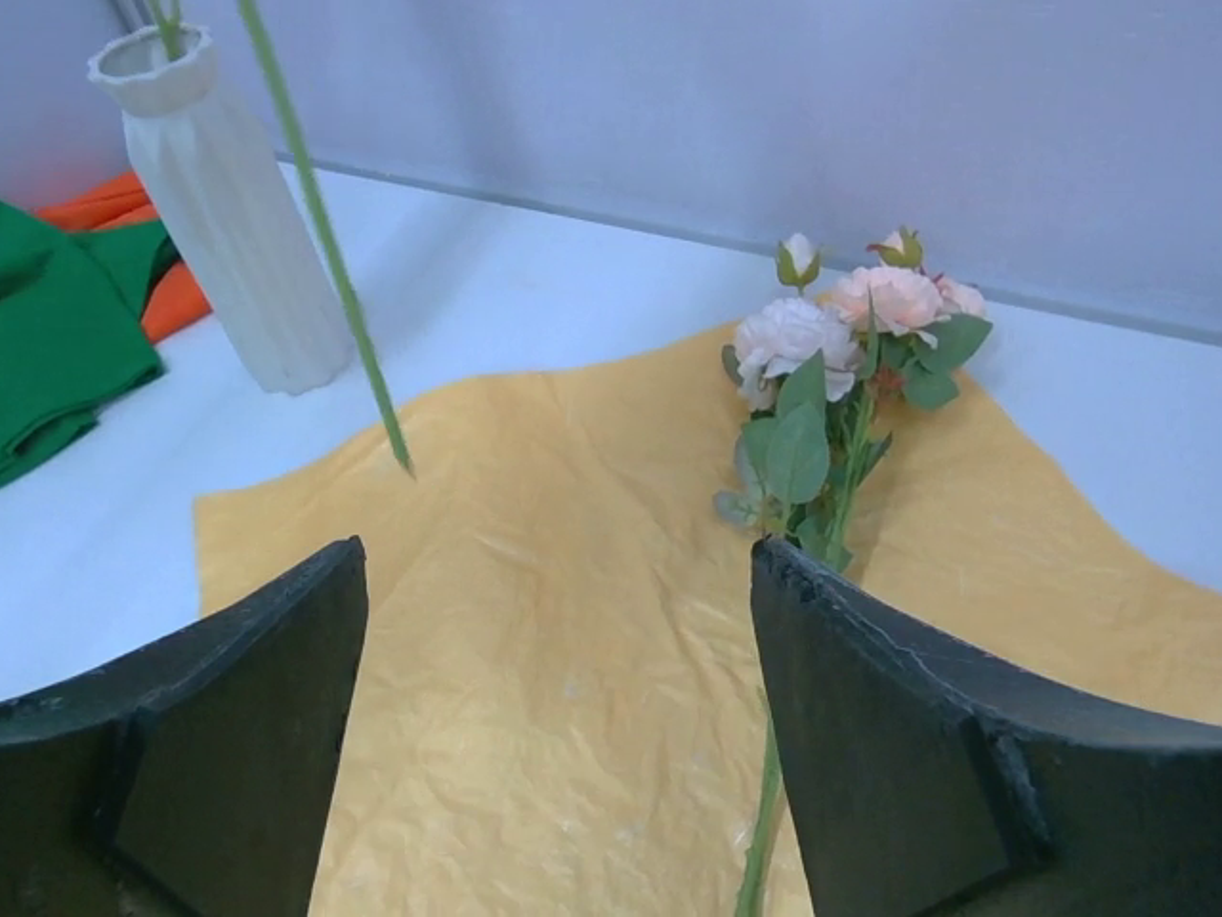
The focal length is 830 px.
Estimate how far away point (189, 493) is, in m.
0.564
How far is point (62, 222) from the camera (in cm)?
75.3
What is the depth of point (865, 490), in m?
0.497
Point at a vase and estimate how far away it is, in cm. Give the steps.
Position in the image: (201, 148)
Endpoints: (172, 238), (283, 178)
Apparent size = √((283 − 172)² + (238 − 178)²) = 126 px
True size ≈ 7.8 cm
Depth = focal length × true size ÷ apparent size = 830 × 7.8 ÷ 126 = 51.4 cm
